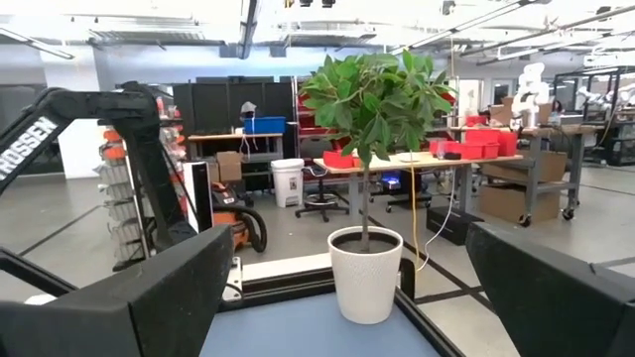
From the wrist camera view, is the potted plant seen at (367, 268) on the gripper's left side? no
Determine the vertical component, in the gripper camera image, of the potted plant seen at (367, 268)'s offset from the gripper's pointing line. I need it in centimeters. down: 24.6
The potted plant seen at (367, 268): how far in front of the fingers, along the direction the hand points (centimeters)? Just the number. 31.9
